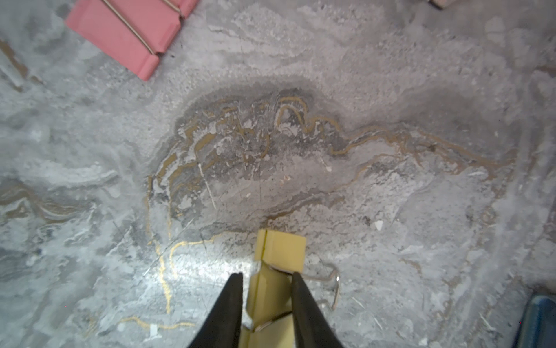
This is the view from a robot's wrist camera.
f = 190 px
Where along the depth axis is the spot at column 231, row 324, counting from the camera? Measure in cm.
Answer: 6.8 centimeters
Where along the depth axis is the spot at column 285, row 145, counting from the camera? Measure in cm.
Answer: 11.3 centimeters
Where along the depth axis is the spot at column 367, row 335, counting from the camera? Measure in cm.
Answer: 13.0 centimeters
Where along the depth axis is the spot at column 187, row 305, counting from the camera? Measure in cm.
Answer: 12.1 centimeters
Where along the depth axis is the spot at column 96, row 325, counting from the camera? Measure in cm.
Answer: 12.0 centimeters
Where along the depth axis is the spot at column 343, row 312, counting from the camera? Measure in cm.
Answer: 12.7 centimeters
